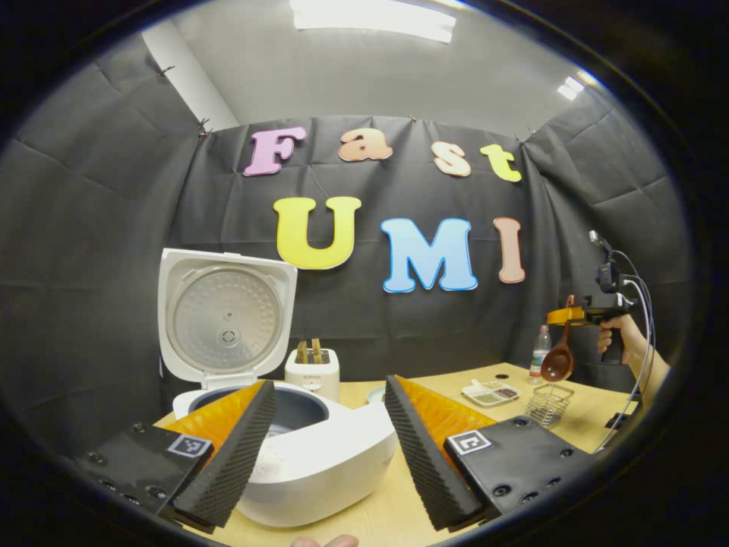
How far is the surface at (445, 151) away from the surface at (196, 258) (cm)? 115
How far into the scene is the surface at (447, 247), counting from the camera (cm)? 91
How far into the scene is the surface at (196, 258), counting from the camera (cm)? 29
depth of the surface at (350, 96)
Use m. 1.73
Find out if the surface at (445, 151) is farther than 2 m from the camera No
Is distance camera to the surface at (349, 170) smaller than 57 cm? No
